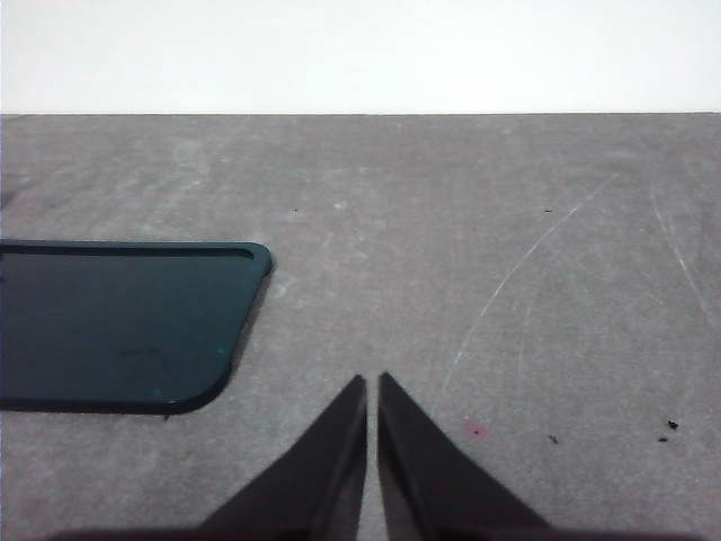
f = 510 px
The distance between the lens and the spot at (x=570, y=374) is 283 millimetres.
The camera's distance to the dark tray at (x=114, y=327) comes out to 319 millimetres.
The camera sees the spot at (x=587, y=89) at a depth of 654 millimetres.
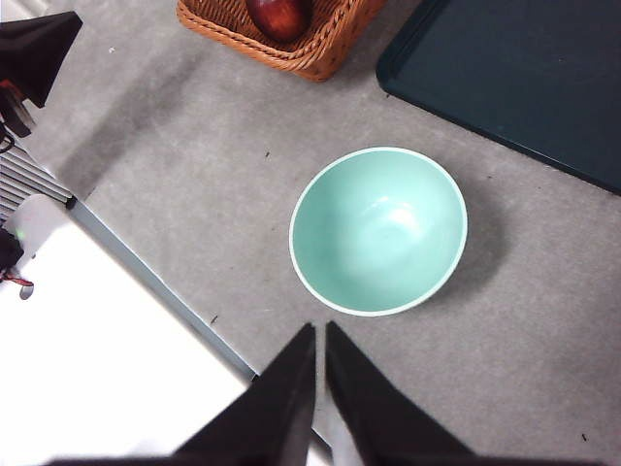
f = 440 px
The distance between the lens and the plum at (x=280, y=15) is 402 millimetres.
The camera's distance to the teal bowl at (x=378, y=229) comes out to 344 millimetres.
The camera sees the spot at (x=126, y=75) at a depth of 526 millimetres.
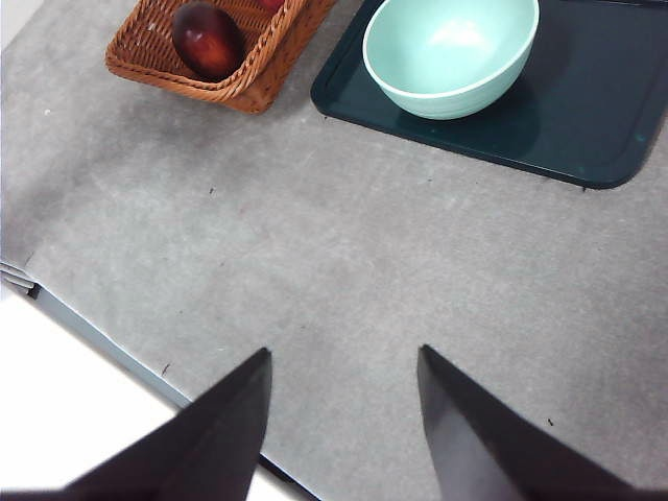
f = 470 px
The distance between the lens and the plum at (x=208, y=38) is 422 millimetres.
The camera's distance to the spot at (x=73, y=172) comes out to 504 millimetres.
The camera sees the spot at (x=561, y=346) at a depth of 278 millimetres.
